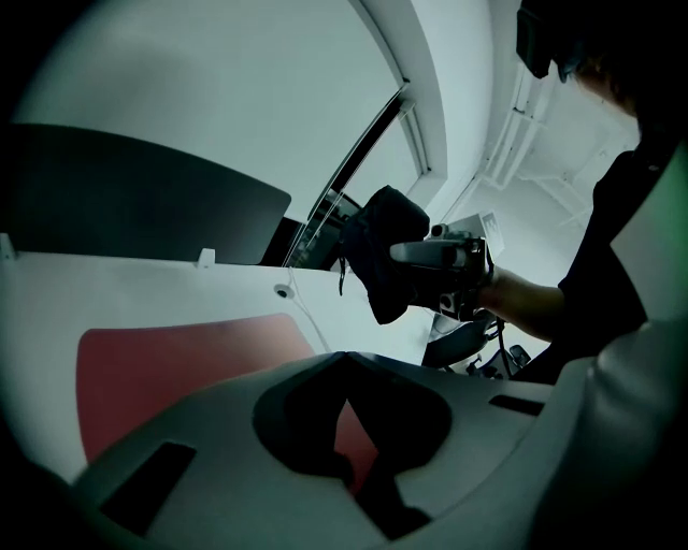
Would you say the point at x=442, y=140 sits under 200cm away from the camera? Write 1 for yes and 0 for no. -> 1
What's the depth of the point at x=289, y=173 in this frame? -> 50.3cm.
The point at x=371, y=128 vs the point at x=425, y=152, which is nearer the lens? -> The point at x=371, y=128.
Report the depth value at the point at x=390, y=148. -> 76.8cm.
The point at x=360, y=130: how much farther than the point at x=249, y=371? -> 30.7cm.
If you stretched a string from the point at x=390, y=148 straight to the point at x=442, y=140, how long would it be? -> 33.7cm.
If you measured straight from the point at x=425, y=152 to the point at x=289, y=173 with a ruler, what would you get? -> 100.7cm.
